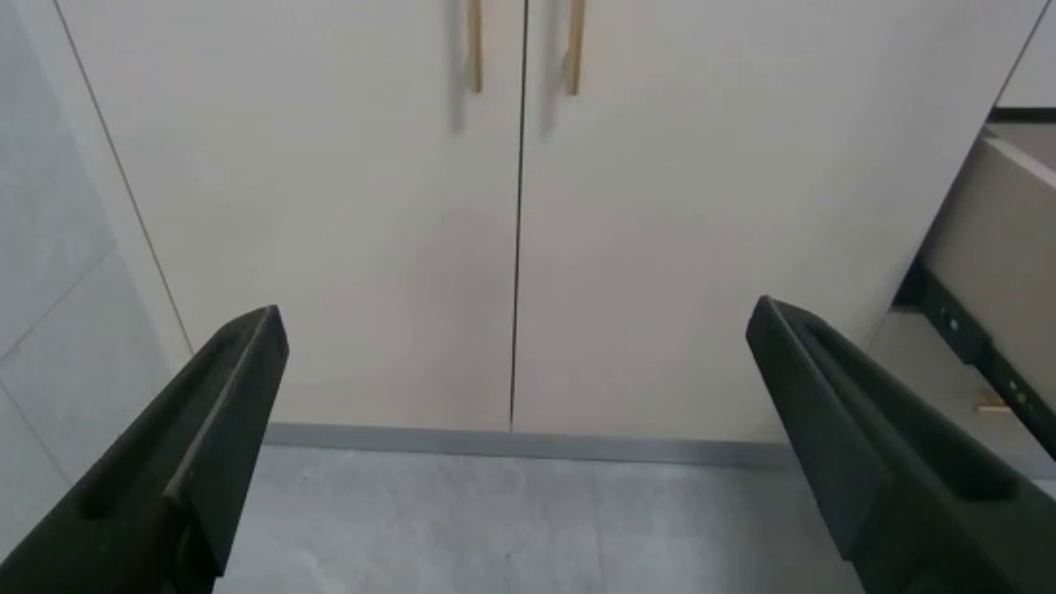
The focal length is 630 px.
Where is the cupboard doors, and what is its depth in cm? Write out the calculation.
Pixel: (507, 189)
Edges: (137, 213), (517, 213)
Span in the image = 517 - 137 = 380 px
Physical span ~ 39.9 cm
Distance = focal length * physical span / span in the image = 630 * 39.9 / 380 = 66.2 cm
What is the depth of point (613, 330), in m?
0.75
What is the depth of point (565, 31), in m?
0.53
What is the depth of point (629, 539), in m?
0.89
